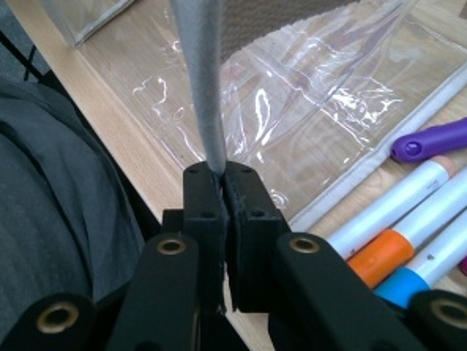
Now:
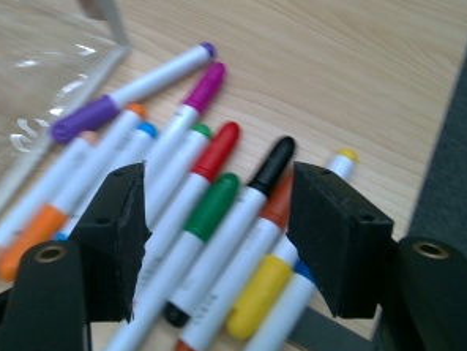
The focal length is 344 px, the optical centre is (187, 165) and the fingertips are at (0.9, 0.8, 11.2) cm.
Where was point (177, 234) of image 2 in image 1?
out of view
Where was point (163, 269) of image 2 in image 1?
out of view
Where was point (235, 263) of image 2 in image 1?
out of view
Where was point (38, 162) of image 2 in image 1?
[369, 174]
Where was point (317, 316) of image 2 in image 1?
out of view
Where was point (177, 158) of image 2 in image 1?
out of view
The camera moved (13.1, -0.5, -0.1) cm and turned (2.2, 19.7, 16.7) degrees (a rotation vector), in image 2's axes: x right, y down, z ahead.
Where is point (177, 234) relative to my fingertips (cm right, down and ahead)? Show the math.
In image 1: out of view, so can't triangulate
Depth ≈ 20.1 cm
Right of the camera = (x - centre x) * depth / focal length = (177 - 187) * 20.1 / 344 = -0.6 cm
Down from the camera = (y - centre y) * depth / focal length = (234 - 165) * 20.1 / 344 = 4.0 cm
From the fingertips = (right, down, depth) - fingertips = (-0.6, 4.0, 20.1) - (0.9, 0.8, 11.2) = (-1.5, 3.2, 8.9) cm
Between the fingers? no
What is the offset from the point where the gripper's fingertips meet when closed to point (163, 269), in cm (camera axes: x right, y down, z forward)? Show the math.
In image 1: out of view, so can't triangulate
Depth ≈ 19.1 cm
Right of the camera = (x - centre x) * depth / focal length = (163 - 187) * 19.1 / 344 = -1.3 cm
Down from the camera = (y - centre y) * depth / focal length = (269 - 165) * 19.1 / 344 = 5.8 cm
From the fingertips = (right, down, depth) - fingertips = (-1.3, 5.8, 19.1) - (0.9, 0.8, 11.2) = (-2.2, 5.0, 7.9) cm
Between the fingers? no
